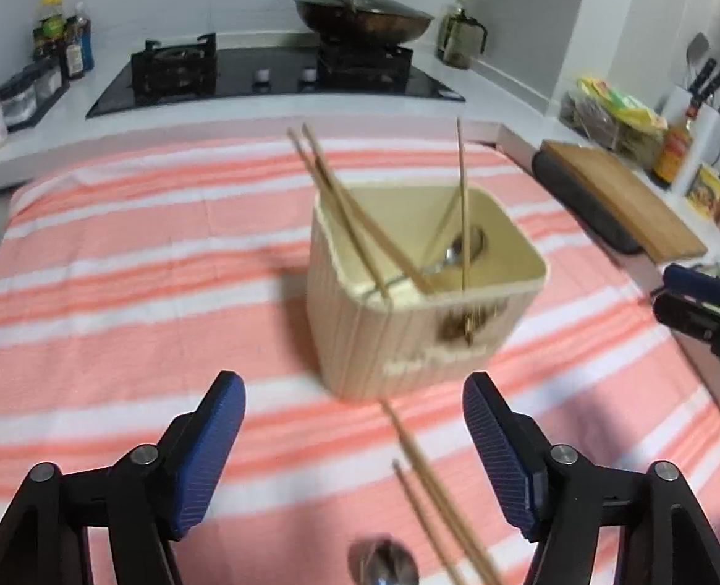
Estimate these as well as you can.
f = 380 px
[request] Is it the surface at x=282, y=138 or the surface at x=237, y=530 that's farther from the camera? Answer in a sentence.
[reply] My answer is the surface at x=282, y=138.
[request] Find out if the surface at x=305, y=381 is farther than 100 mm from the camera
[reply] yes
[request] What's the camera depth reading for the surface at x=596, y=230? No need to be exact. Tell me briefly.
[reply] Somewhere near 509 mm.
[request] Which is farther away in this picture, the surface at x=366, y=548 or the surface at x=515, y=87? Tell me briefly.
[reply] Probably the surface at x=515, y=87.
